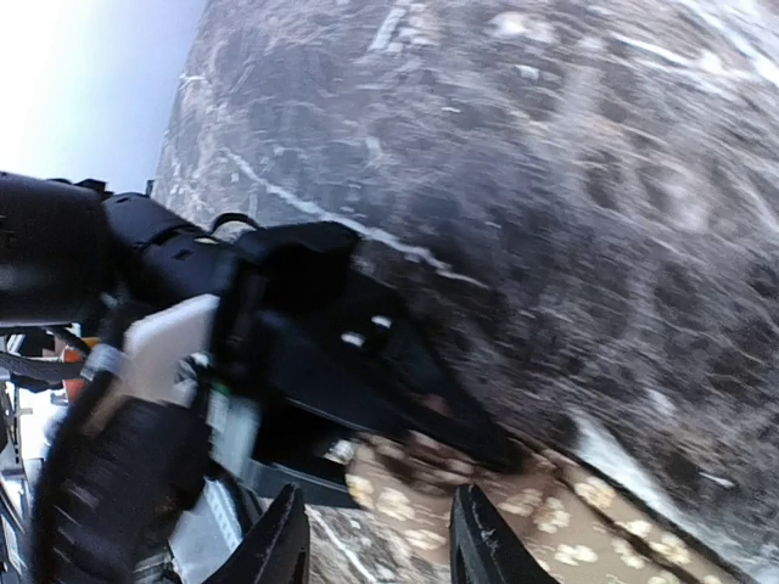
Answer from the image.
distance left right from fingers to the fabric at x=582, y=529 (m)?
0.063 m to the right.
